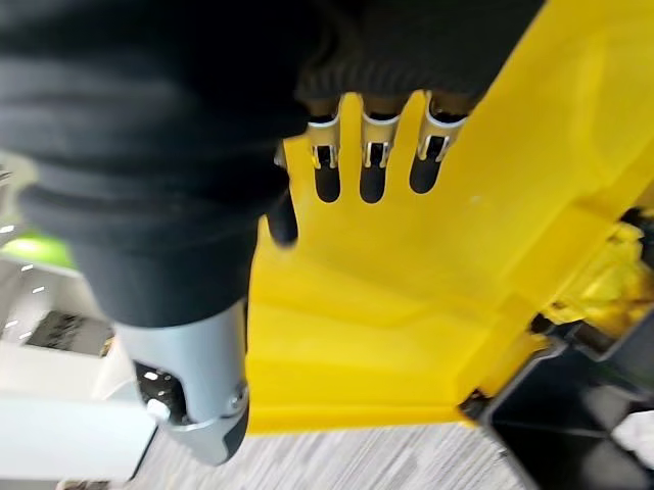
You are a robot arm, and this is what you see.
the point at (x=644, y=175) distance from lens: 222mm
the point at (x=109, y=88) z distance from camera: 42mm
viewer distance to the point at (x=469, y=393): 289mm
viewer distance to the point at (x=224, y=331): 72mm
